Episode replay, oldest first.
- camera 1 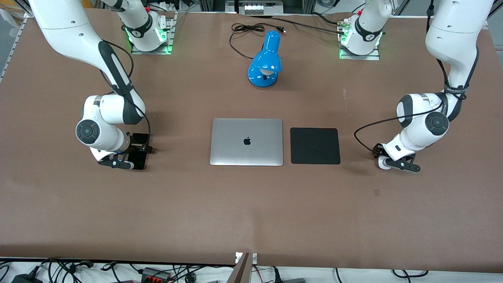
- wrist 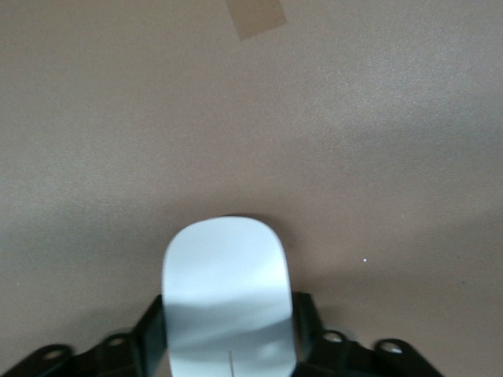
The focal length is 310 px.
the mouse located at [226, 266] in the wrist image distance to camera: 13.8 centimeters
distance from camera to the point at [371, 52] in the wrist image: 13.9 centimeters
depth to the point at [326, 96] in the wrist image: 14.1 centimeters
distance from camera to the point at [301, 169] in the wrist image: 14.5 centimeters
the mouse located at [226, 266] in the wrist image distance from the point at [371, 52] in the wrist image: 11.8 centimeters
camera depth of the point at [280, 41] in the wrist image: 13.9 centimeters
